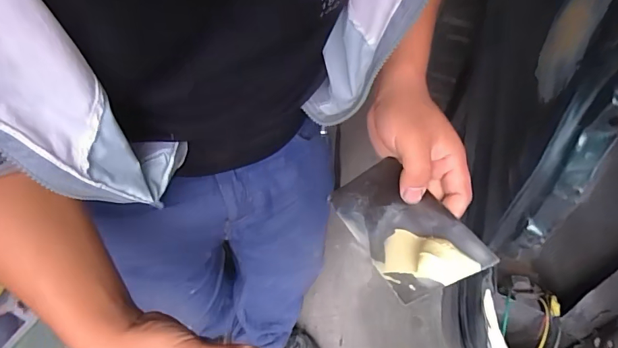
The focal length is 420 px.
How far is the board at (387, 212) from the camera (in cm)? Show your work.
Edge pixels: (361, 174), (446, 284)
Physical span ≈ 11.4 cm
Span in the image = √((446 - 361)² + (284 - 174)²) = 139 px
Distance from the camera = focal length · physical span / span in the image = 420 · 11.4 / 139 = 34.4 cm
